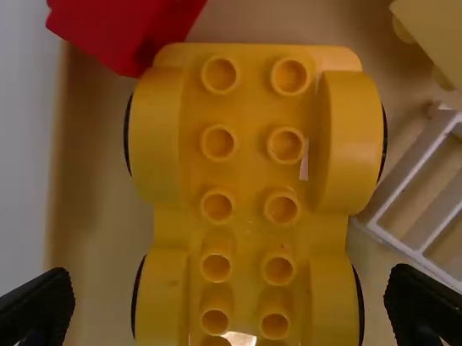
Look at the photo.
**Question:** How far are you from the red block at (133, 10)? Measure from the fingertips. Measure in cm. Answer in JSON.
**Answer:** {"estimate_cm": 7.5}

